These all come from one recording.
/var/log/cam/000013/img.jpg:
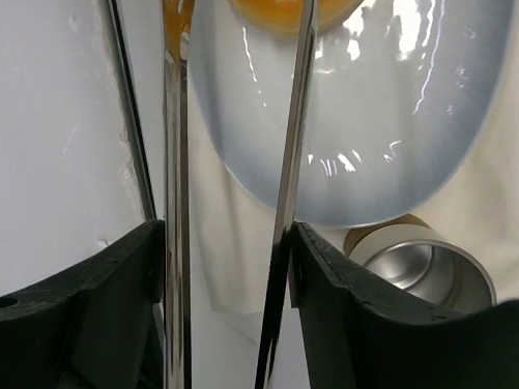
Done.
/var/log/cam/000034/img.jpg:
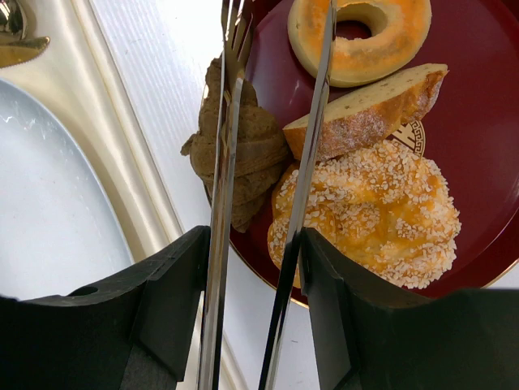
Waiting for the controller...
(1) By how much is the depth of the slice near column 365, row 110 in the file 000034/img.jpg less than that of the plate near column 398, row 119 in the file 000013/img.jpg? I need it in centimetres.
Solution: 9.1
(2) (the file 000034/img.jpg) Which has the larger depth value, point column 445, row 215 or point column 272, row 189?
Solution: point column 272, row 189
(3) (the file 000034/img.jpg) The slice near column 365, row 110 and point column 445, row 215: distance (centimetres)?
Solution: 8.6
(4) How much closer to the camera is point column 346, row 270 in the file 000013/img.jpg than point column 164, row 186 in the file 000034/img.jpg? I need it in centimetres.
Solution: 17.2
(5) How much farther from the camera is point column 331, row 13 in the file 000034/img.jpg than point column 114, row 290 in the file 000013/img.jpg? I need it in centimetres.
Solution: 10.9
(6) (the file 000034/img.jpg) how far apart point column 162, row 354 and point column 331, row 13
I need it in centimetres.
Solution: 21.2
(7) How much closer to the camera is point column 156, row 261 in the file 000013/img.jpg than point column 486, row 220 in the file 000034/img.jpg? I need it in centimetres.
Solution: 14.8
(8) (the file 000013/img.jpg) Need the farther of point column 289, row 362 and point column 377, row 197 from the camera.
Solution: point column 289, row 362
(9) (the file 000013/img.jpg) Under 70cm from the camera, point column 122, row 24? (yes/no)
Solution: yes
